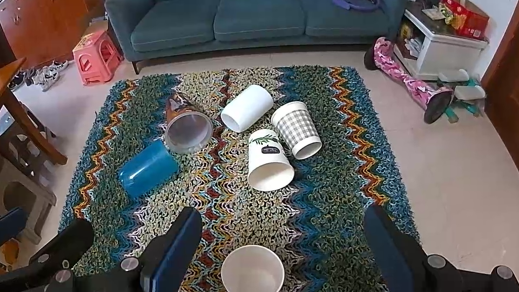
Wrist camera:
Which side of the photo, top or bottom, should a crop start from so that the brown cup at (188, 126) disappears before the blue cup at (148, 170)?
top

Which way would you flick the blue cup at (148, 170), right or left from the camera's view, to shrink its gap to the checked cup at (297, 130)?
right

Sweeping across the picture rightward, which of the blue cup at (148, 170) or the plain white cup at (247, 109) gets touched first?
the blue cup

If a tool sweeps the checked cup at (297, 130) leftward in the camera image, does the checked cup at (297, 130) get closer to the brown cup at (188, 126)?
yes

